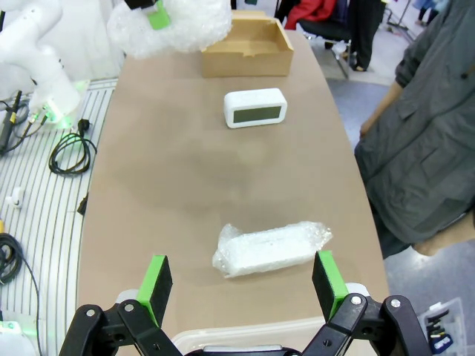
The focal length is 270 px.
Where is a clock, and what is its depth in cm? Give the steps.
Pixel: (263, 107)
Edges: (253, 89), (257, 125)
Span in the image = sqrt((257 - 253)^2 + (125 - 89)^2) = 36 px
Physical span ≈ 8.2 cm
Depth = focal length * physical span / span in the image = 270 * 8.2 / 36 = 61.5 cm
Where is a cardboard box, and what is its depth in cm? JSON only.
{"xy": [264, 40], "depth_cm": 79.2}
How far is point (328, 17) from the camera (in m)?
1.880
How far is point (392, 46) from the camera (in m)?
2.580
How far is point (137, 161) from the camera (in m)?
0.558
